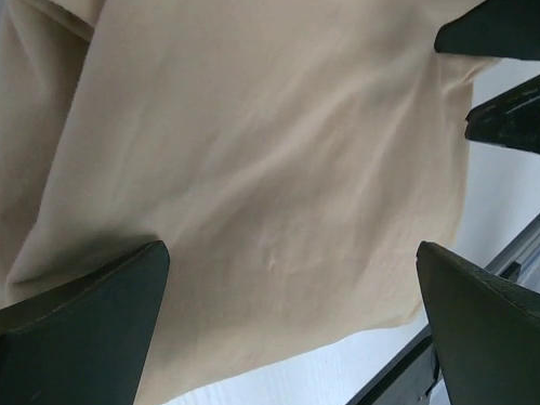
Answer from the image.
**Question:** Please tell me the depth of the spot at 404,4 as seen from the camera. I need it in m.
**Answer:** 0.207 metres

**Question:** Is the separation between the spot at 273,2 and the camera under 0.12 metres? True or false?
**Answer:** False

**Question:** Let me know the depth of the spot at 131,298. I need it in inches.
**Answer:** 4.8 inches

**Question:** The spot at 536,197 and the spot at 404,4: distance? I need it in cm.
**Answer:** 44.1 centimetres

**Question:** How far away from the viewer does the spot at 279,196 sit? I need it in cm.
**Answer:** 19.7 centimetres

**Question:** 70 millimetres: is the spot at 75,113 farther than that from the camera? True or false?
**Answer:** True

